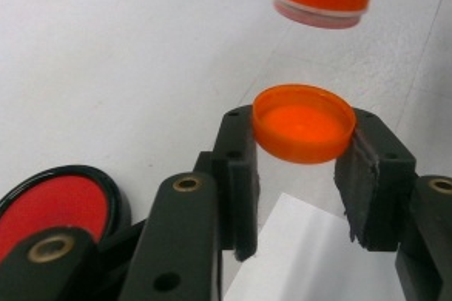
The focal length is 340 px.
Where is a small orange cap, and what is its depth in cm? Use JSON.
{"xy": [304, 124], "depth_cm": 10.5}
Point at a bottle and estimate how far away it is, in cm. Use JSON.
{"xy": [323, 0], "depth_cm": 8.2}
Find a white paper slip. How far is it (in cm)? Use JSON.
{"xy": [287, 290], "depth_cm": 14.3}
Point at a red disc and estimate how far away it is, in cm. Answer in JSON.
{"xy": [47, 209], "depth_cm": 16.1}
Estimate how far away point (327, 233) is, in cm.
15.5
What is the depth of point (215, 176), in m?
0.08
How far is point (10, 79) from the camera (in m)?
0.23
